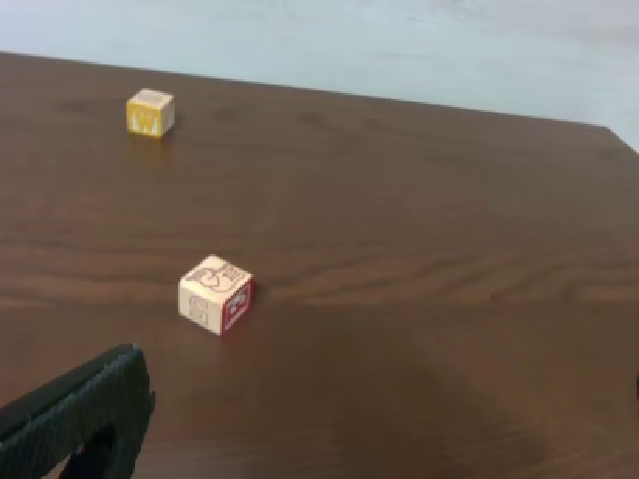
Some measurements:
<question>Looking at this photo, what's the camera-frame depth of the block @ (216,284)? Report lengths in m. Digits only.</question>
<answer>0.288</answer>
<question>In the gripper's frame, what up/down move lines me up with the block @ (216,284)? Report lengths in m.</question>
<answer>0.094 down</answer>
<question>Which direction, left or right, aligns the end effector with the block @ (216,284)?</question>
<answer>left</answer>
